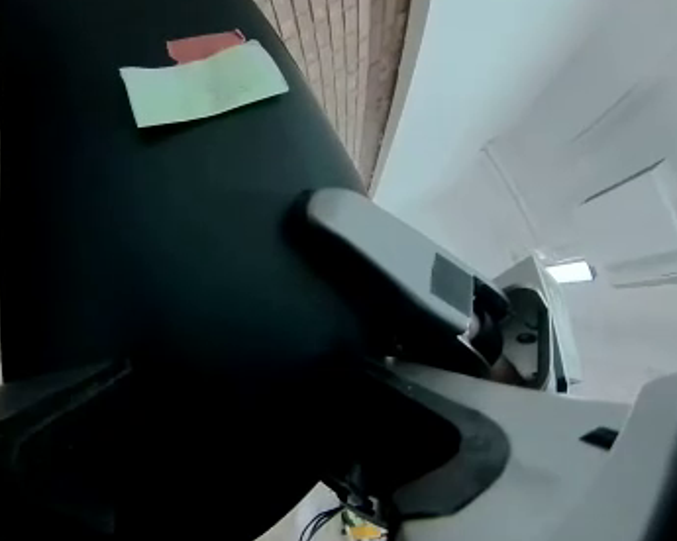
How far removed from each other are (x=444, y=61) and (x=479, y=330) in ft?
4.564

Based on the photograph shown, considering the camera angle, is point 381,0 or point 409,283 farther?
point 381,0

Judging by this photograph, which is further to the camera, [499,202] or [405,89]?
[499,202]

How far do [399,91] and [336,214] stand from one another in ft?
4.878

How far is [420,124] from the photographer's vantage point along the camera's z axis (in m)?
1.649

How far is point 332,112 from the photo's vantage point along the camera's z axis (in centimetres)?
135.9

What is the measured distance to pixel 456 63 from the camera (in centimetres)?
117.8

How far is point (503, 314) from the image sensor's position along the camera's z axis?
13.7 centimetres

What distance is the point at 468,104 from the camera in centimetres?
169.9

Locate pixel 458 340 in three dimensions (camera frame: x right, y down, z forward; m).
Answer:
(0.047, 0.027, 0.121)

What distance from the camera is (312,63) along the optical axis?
3.140 feet

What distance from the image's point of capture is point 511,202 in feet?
9.930

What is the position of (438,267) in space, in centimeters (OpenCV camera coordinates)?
(3.8, -0.1, 11.7)

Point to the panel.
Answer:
[140,110]

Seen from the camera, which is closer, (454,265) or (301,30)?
(454,265)

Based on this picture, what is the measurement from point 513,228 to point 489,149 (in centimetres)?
87.0

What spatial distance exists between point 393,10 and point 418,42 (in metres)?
0.148

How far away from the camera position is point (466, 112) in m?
1.800
